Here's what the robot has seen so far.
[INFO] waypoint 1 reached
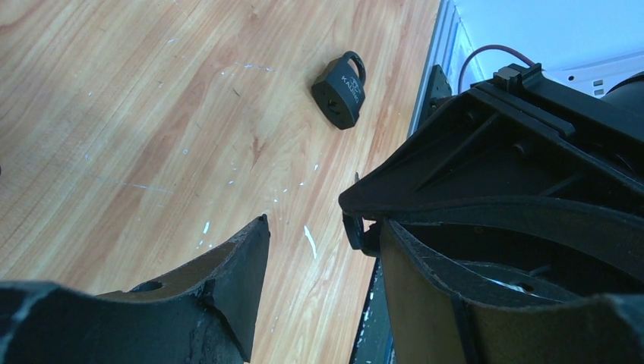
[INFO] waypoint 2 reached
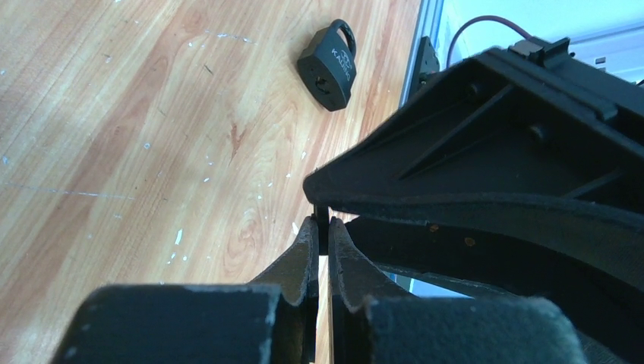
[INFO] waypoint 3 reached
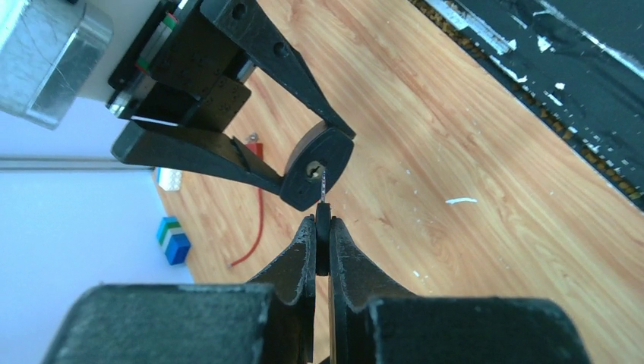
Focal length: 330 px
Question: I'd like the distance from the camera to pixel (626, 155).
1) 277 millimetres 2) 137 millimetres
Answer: 1) 277 millimetres

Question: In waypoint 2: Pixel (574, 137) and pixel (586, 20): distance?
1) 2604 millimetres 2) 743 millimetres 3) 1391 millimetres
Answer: 2) 743 millimetres

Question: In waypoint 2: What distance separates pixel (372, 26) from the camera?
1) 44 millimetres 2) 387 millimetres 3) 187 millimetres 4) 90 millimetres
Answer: 2) 387 millimetres

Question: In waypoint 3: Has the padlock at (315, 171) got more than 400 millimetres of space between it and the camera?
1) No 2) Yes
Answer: 1) No

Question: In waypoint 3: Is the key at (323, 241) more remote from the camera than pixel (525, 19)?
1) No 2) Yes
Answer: 1) No

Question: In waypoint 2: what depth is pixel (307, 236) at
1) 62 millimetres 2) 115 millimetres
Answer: 2) 115 millimetres

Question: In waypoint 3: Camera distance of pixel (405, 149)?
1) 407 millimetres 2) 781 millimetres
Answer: 1) 407 millimetres

